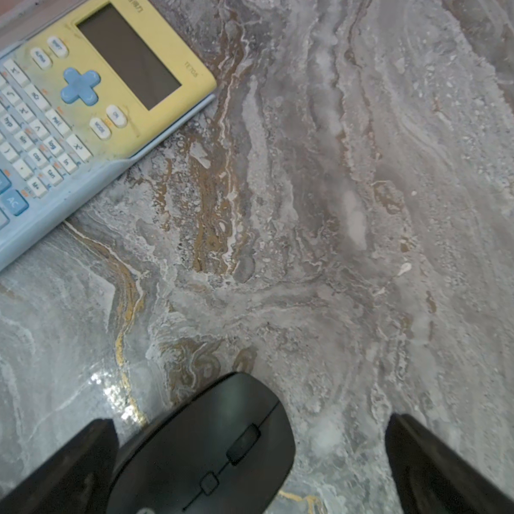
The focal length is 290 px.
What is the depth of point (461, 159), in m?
0.18
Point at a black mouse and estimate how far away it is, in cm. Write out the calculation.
Location: (211, 459)
Edge pixels: (129, 443), (294, 443)
Span in pixels = 294 - 129 = 165 px
Actual span ~ 7.2 cm
Depth = focal length * actual span / span in pixels = 290 * 7.2 / 165 = 12.7 cm
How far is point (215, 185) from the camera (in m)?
0.16
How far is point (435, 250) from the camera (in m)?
0.17
